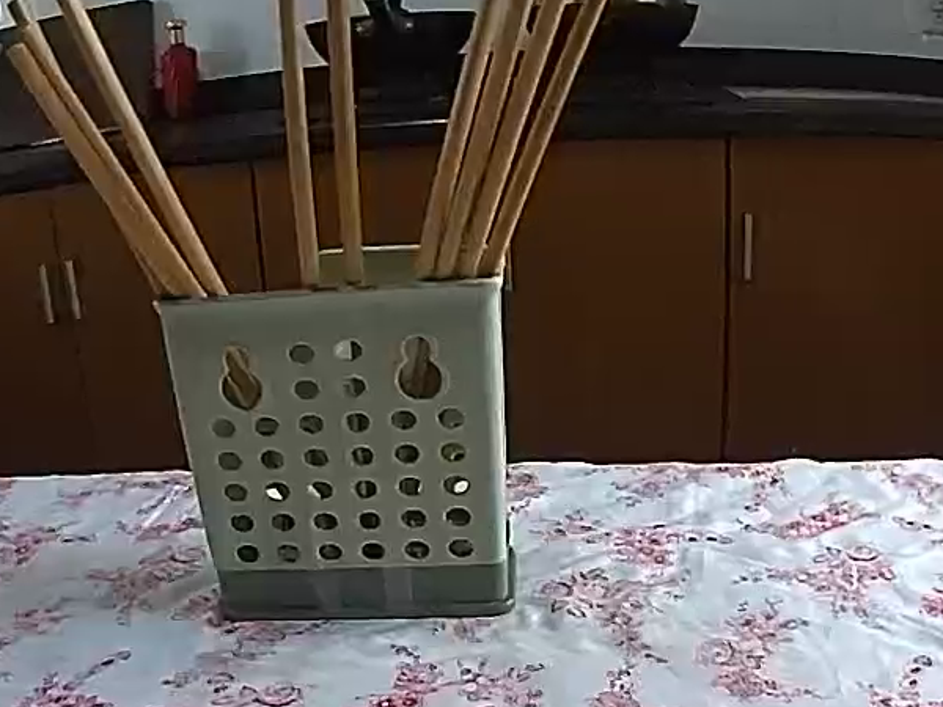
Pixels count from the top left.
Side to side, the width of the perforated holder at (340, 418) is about 12.8 centimeters.
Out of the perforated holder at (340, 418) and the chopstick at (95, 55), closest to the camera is the chopstick.
